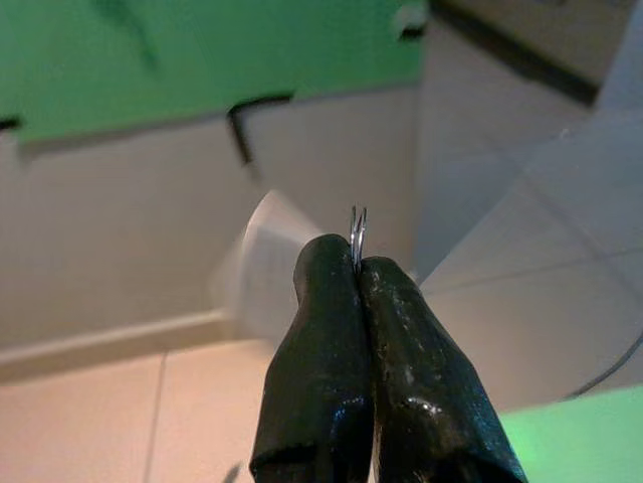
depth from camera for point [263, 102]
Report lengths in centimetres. about 57.9 centimetres
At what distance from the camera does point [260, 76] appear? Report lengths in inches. about 21.8 inches
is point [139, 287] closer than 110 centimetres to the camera yep
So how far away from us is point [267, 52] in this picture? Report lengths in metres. about 0.531 metres
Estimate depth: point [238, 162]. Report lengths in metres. about 0.644 metres
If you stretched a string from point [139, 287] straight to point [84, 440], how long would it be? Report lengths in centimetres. about 31.2 centimetres
